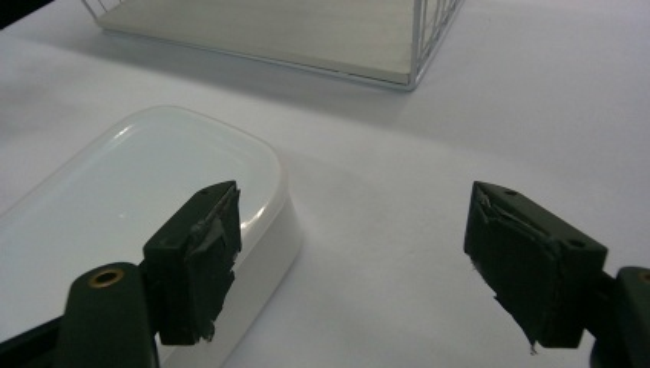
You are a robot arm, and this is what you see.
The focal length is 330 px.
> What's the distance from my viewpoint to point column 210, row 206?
0.083 metres.
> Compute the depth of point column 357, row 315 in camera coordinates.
0.168 metres.
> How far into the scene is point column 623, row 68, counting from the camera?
0.237 metres.
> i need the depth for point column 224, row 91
0.297 metres.
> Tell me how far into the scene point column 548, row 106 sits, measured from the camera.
0.227 metres.
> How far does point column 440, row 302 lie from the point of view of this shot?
0.165 metres.
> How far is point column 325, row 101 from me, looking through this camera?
0.267 metres.
